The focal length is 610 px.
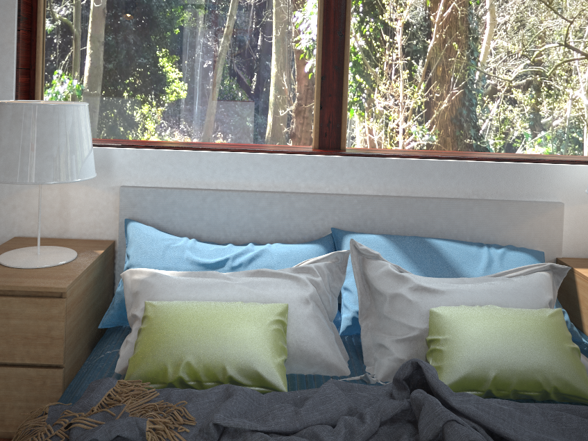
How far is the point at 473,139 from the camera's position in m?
2.73

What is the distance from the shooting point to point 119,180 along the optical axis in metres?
2.58

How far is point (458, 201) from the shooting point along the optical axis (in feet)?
8.55

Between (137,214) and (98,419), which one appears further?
(137,214)

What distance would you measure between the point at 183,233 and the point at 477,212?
124 cm

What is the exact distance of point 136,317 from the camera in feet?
6.89

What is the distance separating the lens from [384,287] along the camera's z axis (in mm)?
2138

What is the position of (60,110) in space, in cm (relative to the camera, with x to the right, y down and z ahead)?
(-83, -38, 208)

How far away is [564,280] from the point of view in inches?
103

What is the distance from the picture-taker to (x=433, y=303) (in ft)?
6.78

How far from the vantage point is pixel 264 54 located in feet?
8.59

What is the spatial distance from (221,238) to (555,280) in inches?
51.2

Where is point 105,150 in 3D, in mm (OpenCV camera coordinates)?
(-806, -294, 2551)

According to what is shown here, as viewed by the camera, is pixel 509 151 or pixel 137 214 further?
pixel 509 151

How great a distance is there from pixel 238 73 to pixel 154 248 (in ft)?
2.79

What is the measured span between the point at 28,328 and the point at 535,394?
1561 millimetres

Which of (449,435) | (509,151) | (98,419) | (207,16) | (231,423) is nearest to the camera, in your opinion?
(449,435)

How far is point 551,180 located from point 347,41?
1.05 metres

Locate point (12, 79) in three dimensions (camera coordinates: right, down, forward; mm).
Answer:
(-1200, -588, 2473)

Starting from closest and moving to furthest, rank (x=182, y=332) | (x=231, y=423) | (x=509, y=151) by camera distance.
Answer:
(x=231, y=423) < (x=182, y=332) < (x=509, y=151)

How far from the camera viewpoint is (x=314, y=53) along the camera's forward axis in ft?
8.62

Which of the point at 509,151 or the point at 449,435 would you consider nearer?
the point at 449,435

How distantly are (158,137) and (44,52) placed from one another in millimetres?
641
